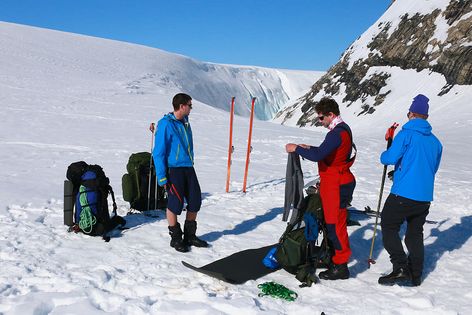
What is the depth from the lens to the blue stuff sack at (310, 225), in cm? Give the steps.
Edges: (309, 211), (311, 241)
Actual size across the view ≈ 32.9 cm
Size in the image = √((311 − 309)² + (241 − 211)²) = 30 px
Focal length ≈ 330 px
Depth = focal length × actual size / size in the image = 330 × 32.9 / 30 = 361.9 cm
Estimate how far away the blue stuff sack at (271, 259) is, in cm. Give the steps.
Edges: (273, 247), (273, 268)
Actual size across the view ≈ 24.8 cm
Size in the image = 268 − 247 = 21 px
Depth = focal length × actual size / size in the image = 330 × 24.8 / 21 = 389.7 cm
